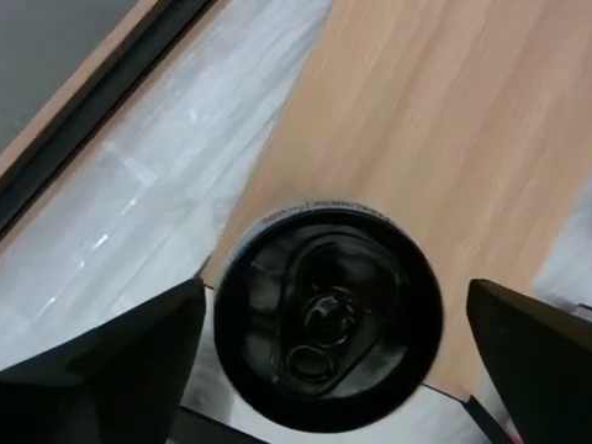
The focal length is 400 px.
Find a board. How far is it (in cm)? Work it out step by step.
Position in the image: (458, 102)
Edges: (302, 73), (572, 205)
Span in pixels = sqrt((572 - 302)**2 + (205 - 73)**2) = 301 px
Physical span ~ 19.1 cm
Distance from the camera = focal length * physical span / span in pixels = 400 * 19.1 / 301 = 25.4 cm
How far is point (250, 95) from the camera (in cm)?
28.0
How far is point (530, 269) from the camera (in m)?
0.258
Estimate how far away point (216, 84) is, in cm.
27.8
